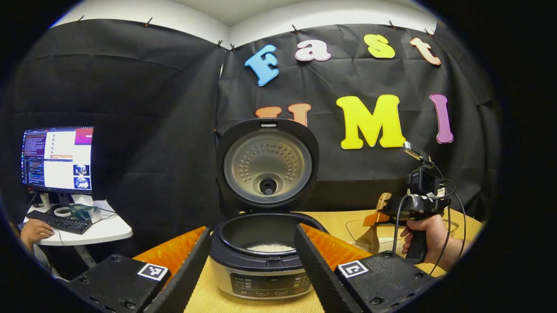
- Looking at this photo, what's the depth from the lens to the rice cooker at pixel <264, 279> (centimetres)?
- Maybe 16.4 centimetres.
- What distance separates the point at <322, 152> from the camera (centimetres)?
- That's 77.1 centimetres.
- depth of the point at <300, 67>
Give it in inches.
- About 32.8 inches.
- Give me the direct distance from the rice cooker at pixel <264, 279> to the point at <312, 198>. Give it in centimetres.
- Just about 64.6 centimetres.
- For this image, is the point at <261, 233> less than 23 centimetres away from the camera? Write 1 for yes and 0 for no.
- 0
